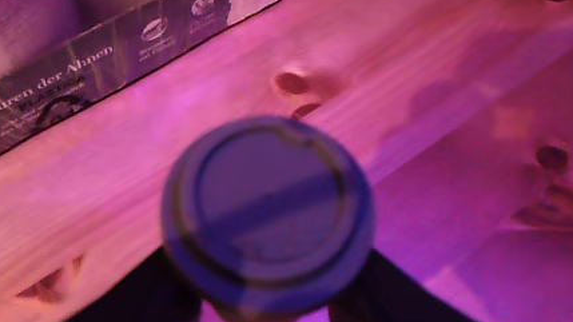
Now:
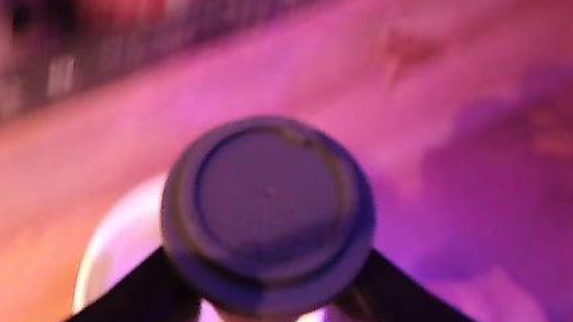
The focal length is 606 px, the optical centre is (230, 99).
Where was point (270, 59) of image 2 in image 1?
[143, 126]
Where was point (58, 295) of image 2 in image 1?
out of view
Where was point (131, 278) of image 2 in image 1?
on the gripper
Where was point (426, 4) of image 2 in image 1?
[321, 34]
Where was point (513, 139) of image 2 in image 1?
[438, 183]
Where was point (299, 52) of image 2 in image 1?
[178, 113]
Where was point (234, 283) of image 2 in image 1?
on the gripper
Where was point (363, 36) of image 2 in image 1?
[253, 82]
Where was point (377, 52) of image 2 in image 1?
[270, 100]
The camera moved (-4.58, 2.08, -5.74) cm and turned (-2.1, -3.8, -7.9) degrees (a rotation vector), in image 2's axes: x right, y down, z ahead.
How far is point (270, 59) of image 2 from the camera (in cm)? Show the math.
Same point in image 1: (143, 126)
Lens distortion: small
Corrected for the turn = (143, 126) rotated by (2.1, 3.8, 7.9) degrees = (182, 94)
Disparity in x = 182 - 270 = -88 px
Pixels from centre = 182 - 230 = -48 px
Depth = (focal length * move right - pixels from centre * move ahead) / disparity = (606 * (-4.58) - (-48) * (-5.74)) / (-88) = (-2775.48 - 275.52) / (-88) = -3051 / (-88) = 34.7 cm
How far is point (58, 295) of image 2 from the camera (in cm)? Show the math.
Same point in image 1: out of view, so can't triangulate
Estimated depth ≈ 28.3 cm
